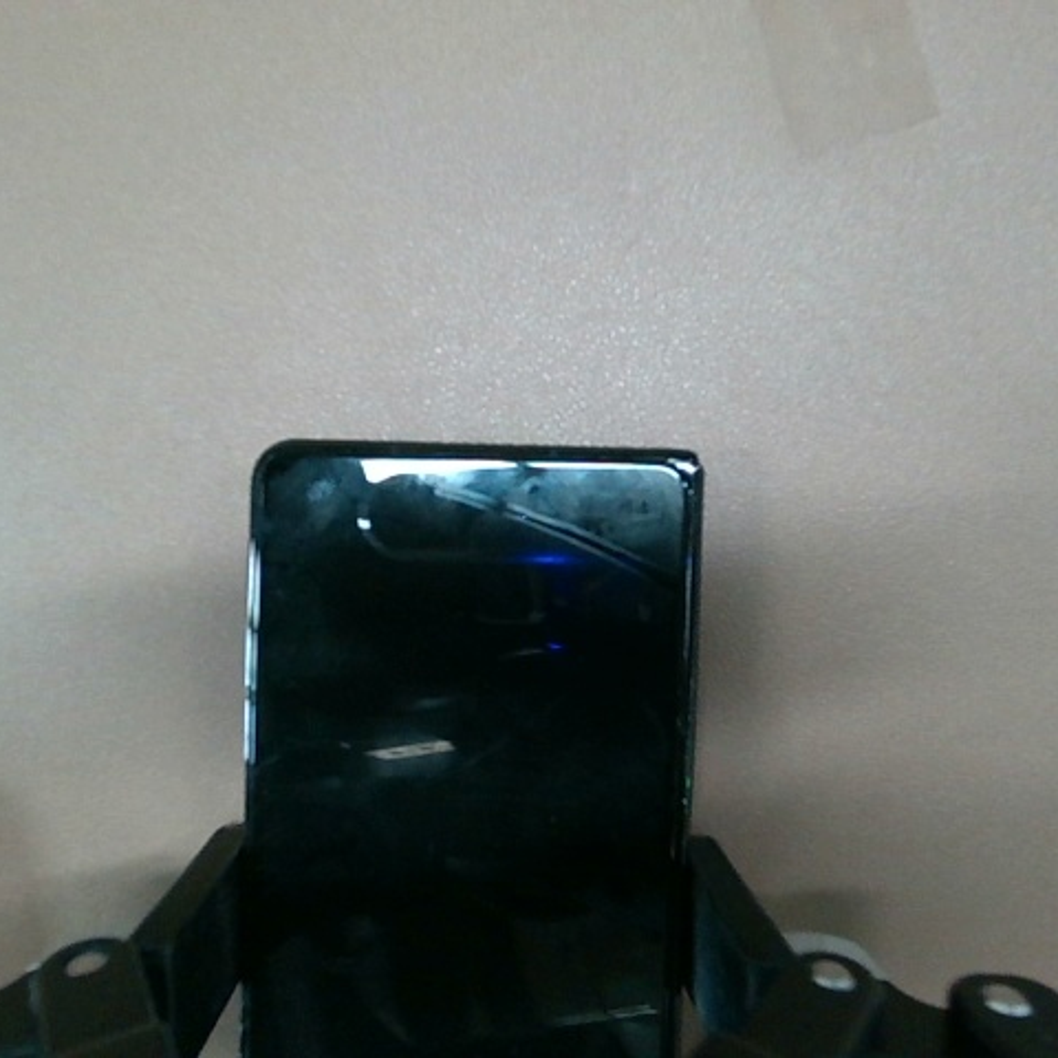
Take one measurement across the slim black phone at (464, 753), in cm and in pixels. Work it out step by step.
Actual size ~ 7.1 cm
Edge pixels: (244, 747), (694, 760)
Size in pixels = sqrt((694 - 244)**2 + (760 - 747)**2) = 450 px
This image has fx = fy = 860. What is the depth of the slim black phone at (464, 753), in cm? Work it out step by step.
Depth = focal length * actual size / size in pixels = 860 * 7.1 / 450 = 13.6 cm
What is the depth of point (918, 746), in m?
0.14
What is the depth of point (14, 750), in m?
0.15
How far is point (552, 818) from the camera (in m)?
0.14
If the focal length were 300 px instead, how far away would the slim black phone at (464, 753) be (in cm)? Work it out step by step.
Depth = focal length * actual size / size in pixels = 300 * 7.1 / 450 = 4.7 cm
